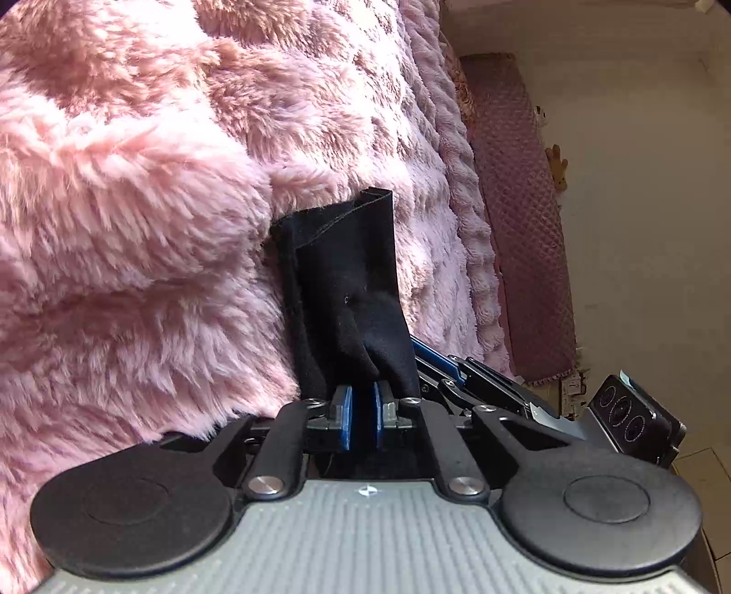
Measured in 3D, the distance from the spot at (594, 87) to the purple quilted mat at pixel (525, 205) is 1.08 meters.
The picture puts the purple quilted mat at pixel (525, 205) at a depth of 1.71 meters.
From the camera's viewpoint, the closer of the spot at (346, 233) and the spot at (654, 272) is the spot at (346, 233).
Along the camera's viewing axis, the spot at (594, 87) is 1.52 meters out.
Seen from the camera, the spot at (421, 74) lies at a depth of 0.71 meters.
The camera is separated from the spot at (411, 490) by 0.06 meters.
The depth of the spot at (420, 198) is 0.35 meters.
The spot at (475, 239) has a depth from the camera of 0.75 meters.
